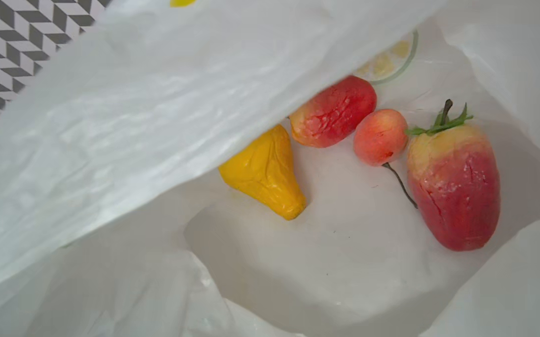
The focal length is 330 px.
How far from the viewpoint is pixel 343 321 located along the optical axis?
0.233 meters

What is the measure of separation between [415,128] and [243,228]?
0.519 feet

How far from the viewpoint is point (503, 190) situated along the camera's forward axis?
22.8cm

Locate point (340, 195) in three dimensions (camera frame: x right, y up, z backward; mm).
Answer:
(55, -20, -269)

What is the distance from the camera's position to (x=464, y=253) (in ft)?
0.728

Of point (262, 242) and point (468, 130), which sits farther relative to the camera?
point (262, 242)

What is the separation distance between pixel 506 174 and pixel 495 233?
0.039 metres

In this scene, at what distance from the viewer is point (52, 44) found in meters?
0.470

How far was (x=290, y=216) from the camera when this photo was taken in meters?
0.272

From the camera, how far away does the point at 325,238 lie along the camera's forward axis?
0.261 metres

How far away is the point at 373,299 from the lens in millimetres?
232

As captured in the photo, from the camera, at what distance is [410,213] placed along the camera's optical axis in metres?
0.245

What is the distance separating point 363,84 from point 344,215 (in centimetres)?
10.8

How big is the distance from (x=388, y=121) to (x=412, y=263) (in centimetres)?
10.1

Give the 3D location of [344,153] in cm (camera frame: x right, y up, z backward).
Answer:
(6.1, 1.1, -28.1)

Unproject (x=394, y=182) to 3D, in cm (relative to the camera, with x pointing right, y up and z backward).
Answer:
(9.3, -1.0, -25.7)

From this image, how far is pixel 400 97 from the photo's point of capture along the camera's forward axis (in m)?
0.282

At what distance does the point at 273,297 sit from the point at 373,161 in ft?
0.411

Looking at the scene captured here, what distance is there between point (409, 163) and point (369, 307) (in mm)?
100
